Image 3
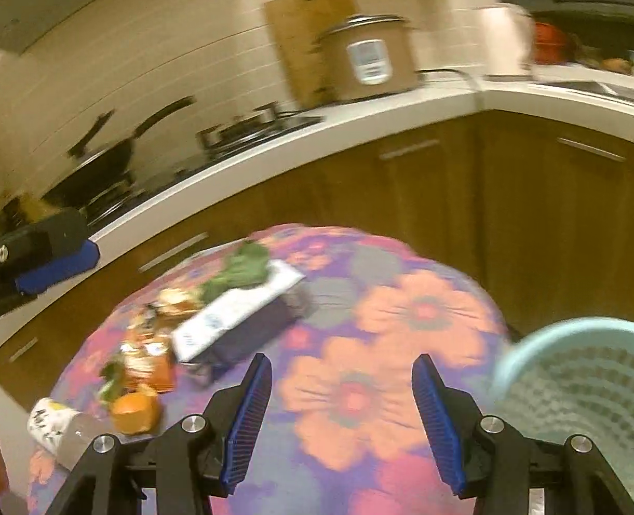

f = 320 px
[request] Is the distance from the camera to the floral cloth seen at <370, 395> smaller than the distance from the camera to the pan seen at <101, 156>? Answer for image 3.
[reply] Yes.
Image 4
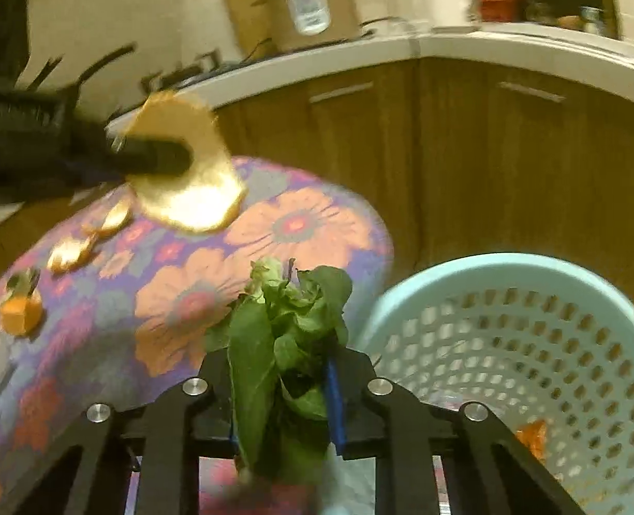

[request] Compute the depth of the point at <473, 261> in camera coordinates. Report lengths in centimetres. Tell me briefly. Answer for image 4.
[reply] Its depth is about 23.9 centimeters.
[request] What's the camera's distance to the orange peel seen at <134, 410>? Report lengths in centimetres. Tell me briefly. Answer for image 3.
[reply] That's 22.9 centimeters.
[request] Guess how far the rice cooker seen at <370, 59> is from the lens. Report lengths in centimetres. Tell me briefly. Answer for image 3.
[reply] The rice cooker seen at <370, 59> sits about 69.7 centimeters away.
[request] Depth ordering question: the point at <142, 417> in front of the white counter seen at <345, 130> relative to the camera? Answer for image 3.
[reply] Yes.
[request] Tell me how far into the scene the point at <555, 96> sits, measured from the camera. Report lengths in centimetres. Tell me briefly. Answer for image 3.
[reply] It's 43.0 centimeters away.
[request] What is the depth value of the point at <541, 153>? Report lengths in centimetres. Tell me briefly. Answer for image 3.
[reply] 53.4 centimeters from the camera.
